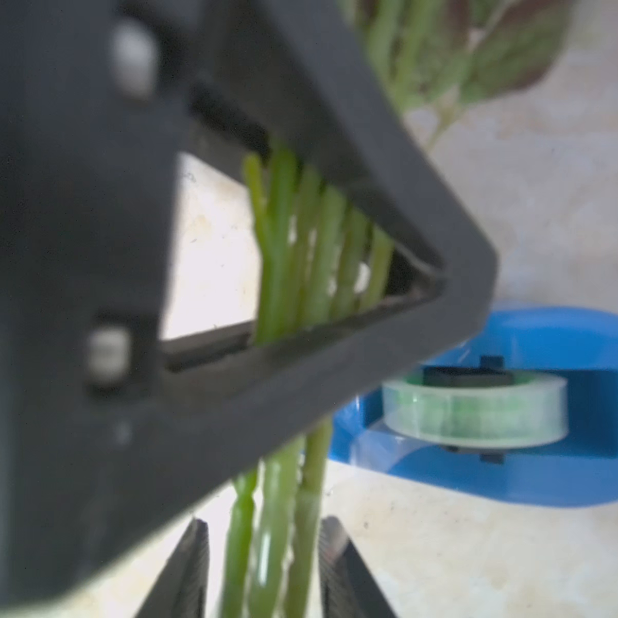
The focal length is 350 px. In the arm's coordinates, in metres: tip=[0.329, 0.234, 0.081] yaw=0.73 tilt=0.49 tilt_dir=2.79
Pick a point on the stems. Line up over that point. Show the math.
Stems: pixel (274, 513)
Where the gripper would land: (267, 518)
Gap right in the image ≈ 0.008 m
Gap up in the image ≈ 0.018 m
Image right, in the arm's axes = (cos(yaw), sin(yaw)) = (cos(0.73), sin(0.73)) = (0.745, 0.667)
Image up, in the arm's axes = (-sin(yaw), cos(yaw)) = (-0.667, 0.745)
Move = gap right · image right + gap up · image up = 0.008 · (0.745, 0.667) + 0.018 · (-0.667, 0.745) = (-0.006, 0.019) m
Target = tip + move = (0.329, 0.234) + (-0.006, 0.019) = (0.323, 0.253) m
Distance to move = √((-0.006)² + 0.019²) = 0.01992 m
Lined up to begin with (within 0.02 m)? 0.01992 < 0.02, so yes
